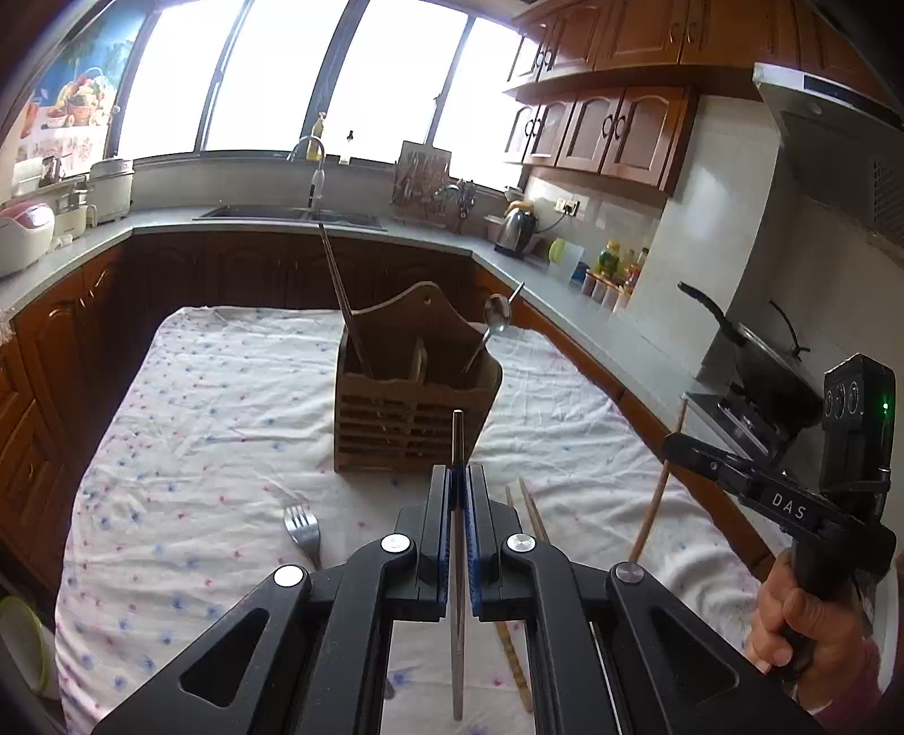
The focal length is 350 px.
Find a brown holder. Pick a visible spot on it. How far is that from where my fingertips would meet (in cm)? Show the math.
Where the fingertips would meet: at (457, 477), depth ≈ 13.1 cm
Brown holder: at (394, 422), depth ≈ 31.7 cm
Ahead = object depth - fingertip depth = 31.7 - 13.1 = 18.6 cm
Right of the fingertips ≈ -5.9 cm
Down from the fingertips ≈ -0.2 cm
Total distance = √(ahead² + right² + down²) = √(18.6² + (-5.9)² + (-0.2)²) = 19.5 cm
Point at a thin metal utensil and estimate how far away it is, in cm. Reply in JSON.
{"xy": [497, 310], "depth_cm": 33.9}
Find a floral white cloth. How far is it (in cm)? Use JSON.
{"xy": [221, 429], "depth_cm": 32.3}
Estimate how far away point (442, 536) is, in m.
0.08
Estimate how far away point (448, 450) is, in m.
0.35
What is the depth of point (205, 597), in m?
0.18
